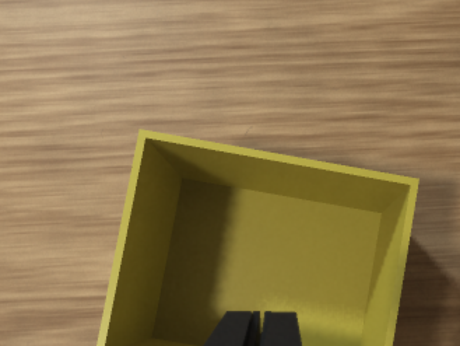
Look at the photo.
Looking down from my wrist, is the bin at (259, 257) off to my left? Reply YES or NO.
YES
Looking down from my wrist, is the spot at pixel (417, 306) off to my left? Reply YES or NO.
NO
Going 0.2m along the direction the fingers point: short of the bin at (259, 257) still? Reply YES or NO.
NO
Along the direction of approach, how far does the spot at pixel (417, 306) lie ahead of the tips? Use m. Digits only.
0.137
